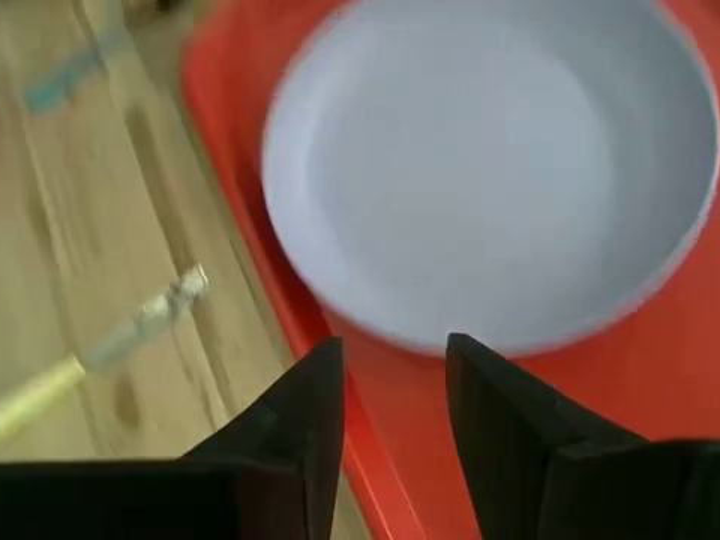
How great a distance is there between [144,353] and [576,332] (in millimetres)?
271

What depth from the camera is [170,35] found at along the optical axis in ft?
1.345

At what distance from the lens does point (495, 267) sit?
0.957 ft

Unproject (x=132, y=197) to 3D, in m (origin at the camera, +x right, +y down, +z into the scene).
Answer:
(-0.176, -0.056, 0.371)

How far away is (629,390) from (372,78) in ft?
0.821

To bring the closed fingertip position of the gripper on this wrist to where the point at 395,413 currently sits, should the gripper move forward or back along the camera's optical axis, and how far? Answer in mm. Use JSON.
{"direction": "forward", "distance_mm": 174}

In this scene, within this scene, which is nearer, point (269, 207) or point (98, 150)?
point (269, 207)

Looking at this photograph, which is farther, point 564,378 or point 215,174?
point 215,174

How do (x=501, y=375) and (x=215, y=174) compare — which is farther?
(x=215, y=174)

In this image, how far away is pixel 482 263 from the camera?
29.4 centimetres

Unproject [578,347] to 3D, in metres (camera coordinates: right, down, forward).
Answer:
(0.121, 0.043, 0.274)

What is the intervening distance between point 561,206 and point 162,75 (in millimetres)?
327

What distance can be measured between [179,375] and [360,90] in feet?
0.753

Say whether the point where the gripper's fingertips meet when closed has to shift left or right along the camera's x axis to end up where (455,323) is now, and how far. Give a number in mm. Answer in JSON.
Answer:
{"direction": "right", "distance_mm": 46}

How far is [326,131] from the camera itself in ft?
1.087

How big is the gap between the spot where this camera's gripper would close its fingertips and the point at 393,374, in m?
0.186

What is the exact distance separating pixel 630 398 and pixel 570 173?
13.3cm

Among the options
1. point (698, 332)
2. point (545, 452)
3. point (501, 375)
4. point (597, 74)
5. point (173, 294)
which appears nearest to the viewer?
point (545, 452)

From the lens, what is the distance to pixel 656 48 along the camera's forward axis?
277 millimetres

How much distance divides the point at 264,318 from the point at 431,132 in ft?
0.540

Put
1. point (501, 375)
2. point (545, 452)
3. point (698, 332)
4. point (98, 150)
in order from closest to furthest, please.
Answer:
point (545, 452) < point (501, 375) < point (698, 332) < point (98, 150)

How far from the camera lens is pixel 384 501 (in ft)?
0.846

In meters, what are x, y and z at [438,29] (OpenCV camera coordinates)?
(0.054, -0.165, 0.335)

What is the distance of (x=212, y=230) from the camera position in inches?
13.66

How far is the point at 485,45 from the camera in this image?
328 millimetres

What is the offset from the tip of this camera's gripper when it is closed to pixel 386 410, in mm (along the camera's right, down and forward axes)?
(8, 63, 176)

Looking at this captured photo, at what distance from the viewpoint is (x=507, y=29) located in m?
0.325
